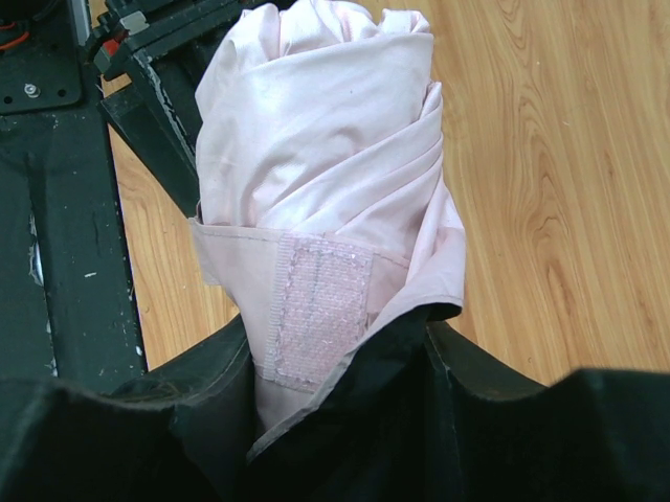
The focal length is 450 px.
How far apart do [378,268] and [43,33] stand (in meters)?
0.408

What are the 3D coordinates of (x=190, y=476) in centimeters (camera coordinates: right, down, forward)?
(-2.0, 3.1, 6.2)

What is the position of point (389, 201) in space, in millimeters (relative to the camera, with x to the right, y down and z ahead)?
(12, -11, 95)

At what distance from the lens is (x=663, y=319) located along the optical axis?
0.415m

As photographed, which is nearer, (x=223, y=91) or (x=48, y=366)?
(x=223, y=91)

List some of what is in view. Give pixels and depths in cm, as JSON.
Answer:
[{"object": "pink fastening strap", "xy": [313, 303], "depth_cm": 9.0}]

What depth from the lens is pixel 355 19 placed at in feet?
0.303

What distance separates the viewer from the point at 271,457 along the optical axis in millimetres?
94

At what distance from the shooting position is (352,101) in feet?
0.296

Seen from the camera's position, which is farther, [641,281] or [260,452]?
[641,281]

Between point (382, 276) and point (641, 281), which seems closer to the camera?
point (382, 276)

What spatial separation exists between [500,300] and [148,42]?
1.109 feet

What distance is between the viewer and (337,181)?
0.090m

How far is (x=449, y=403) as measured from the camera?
2.78 inches

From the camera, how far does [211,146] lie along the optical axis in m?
0.098

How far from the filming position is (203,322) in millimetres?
364

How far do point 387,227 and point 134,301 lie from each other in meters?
0.316

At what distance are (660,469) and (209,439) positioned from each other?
2.23 inches
